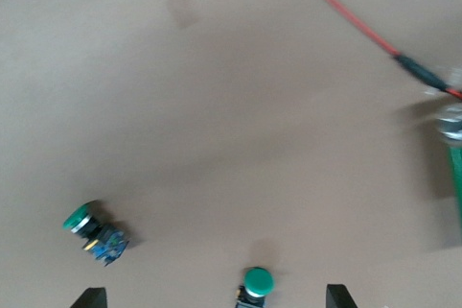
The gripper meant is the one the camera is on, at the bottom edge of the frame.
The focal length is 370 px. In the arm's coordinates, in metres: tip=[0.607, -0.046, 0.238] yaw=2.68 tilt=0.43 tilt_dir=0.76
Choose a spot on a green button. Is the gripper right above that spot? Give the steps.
Green button: pixel (254, 296)
Where the gripper would land: (269, 101)
Offset right in the picture ≈ -0.010 m
Offset up in the picture ≈ -0.249 m
Picture right, in the arm's axes = (cos(yaw), sin(yaw)) = (cos(2.68), sin(2.68)) = (-0.895, 0.445)
Picture up, in the arm's axes = (-sin(yaw), cos(yaw)) = (-0.445, -0.895)
Move = offset right * picture right + offset up * picture up = -0.010 * (-0.895, 0.445) + (-0.249) * (-0.445, -0.895) = (0.120, 0.218) m
New position = tip + move = (0.607, -0.046) + (0.120, 0.218) = (0.727, 0.172) m
Length of the move = sqrt(0.120^2 + 0.218^2) = 0.249 m
Lined up (within 0.02 m)? 0.249 >= 0.02, so no
